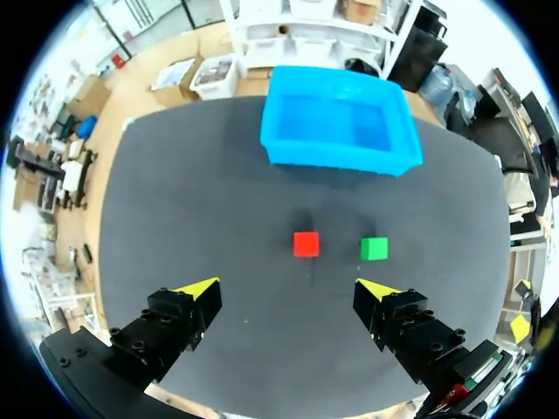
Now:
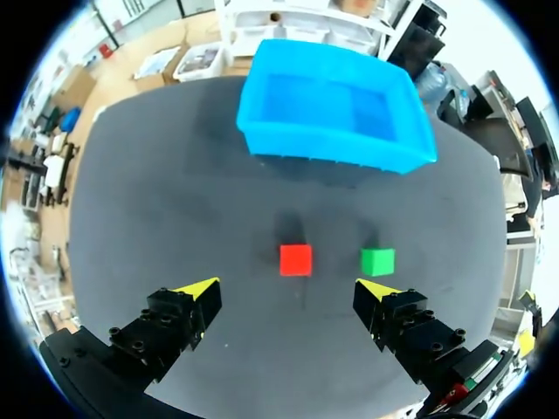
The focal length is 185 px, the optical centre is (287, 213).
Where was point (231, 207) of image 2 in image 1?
[255, 204]
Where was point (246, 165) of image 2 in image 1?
[267, 172]
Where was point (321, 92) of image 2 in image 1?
[327, 110]
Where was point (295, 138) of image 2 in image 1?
[305, 151]
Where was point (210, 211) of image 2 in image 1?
[238, 208]
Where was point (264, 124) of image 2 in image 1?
[281, 141]
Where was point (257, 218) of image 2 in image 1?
[276, 213]
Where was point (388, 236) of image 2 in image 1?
[384, 230]
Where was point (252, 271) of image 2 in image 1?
[271, 256]
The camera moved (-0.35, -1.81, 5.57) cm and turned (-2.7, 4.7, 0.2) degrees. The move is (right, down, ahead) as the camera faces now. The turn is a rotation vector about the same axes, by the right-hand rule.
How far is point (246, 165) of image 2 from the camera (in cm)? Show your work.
Match in image 1: (267, 172)
Lens distortion: small
Corrected for the turn = (267, 172) rotated by (2.7, -4.7, -0.2) degrees = (251, 162)
Shift in x = 251 - 246 = 5 px, too small to triangulate
Depth by eye ~ 21.4 cm
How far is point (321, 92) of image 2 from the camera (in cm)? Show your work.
Match in image 1: (327, 110)
Lens distortion: too large to triangulate
Depth by eye ~ 23.5 cm
